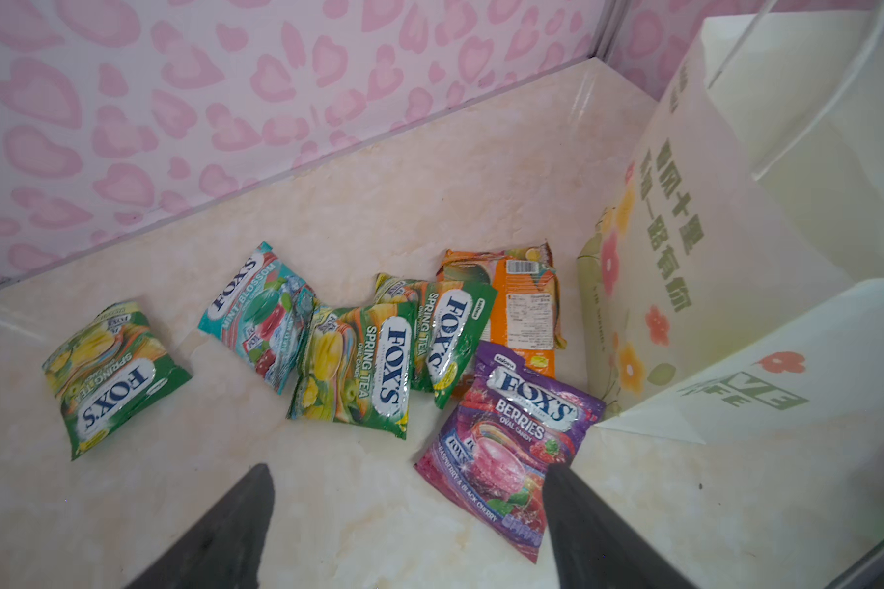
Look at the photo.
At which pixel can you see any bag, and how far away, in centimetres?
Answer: (712, 306), 19.3 centimetres
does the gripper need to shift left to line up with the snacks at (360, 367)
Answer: Yes.
